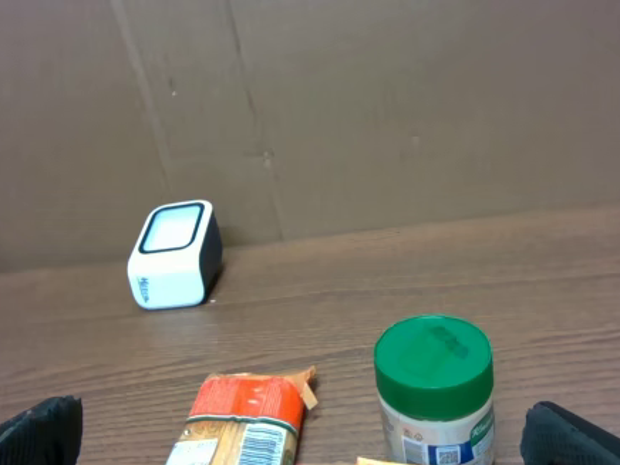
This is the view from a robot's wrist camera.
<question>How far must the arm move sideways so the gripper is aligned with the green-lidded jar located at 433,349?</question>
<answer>Right 2.8 in</answer>
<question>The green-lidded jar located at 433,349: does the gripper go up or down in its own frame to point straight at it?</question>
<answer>Down</answer>
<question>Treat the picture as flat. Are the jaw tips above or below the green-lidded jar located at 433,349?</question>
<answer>Below</answer>
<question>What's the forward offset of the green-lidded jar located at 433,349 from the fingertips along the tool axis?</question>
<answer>5.7 in</answer>
